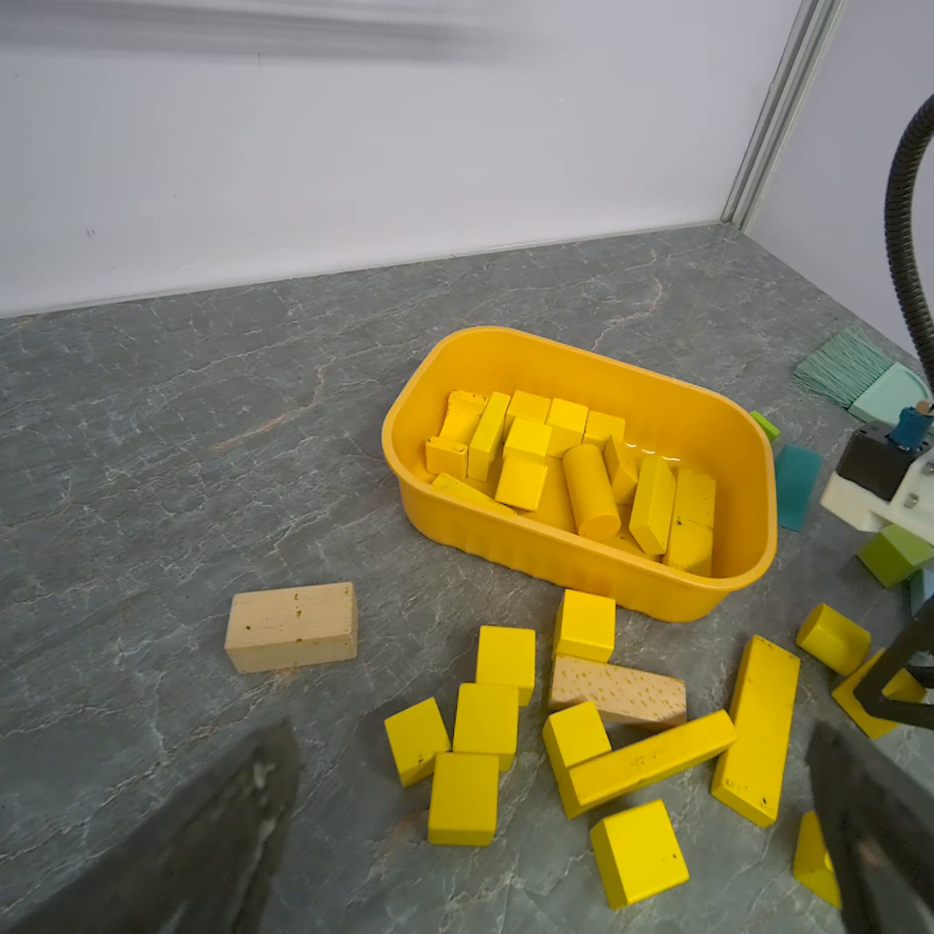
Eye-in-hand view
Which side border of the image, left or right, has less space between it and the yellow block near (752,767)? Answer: right
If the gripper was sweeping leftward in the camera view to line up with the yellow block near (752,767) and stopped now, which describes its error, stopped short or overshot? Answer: overshot
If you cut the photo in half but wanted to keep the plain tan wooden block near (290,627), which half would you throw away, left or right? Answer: right
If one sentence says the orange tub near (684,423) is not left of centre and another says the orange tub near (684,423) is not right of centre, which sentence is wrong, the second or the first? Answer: the second
